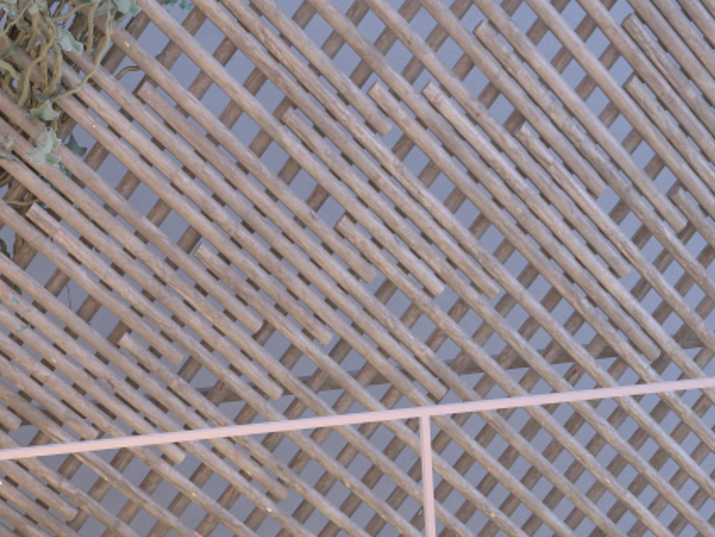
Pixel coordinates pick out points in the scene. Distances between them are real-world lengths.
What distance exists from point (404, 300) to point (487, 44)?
4.62ft

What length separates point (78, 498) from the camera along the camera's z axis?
298cm

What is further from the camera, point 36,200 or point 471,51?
point 471,51

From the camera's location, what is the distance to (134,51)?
301 centimetres

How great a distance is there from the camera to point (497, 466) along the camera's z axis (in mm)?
3255

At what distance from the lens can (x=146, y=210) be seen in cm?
437

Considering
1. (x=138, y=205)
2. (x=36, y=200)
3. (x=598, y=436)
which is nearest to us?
(x=36, y=200)

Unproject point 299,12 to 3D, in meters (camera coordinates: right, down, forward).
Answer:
(-0.12, -0.47, 3.16)

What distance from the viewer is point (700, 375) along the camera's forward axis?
3.39 metres

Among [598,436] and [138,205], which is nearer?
[598,436]

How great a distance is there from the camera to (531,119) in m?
3.25

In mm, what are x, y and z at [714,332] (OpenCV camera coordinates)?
(830, 146, 3401)

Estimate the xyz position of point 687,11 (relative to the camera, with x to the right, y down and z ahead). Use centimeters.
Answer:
(70, -51, 335)

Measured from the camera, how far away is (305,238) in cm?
311

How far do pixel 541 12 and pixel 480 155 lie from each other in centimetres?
29

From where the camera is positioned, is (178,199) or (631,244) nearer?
(178,199)

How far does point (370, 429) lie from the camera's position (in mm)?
3225

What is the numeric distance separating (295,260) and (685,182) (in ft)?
2.98

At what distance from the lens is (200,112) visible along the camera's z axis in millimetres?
3042

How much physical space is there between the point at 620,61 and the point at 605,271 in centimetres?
143

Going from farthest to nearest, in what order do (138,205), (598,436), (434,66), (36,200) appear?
(138,205) → (598,436) → (434,66) → (36,200)

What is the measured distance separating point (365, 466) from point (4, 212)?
1.86m

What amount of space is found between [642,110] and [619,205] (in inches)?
7.7
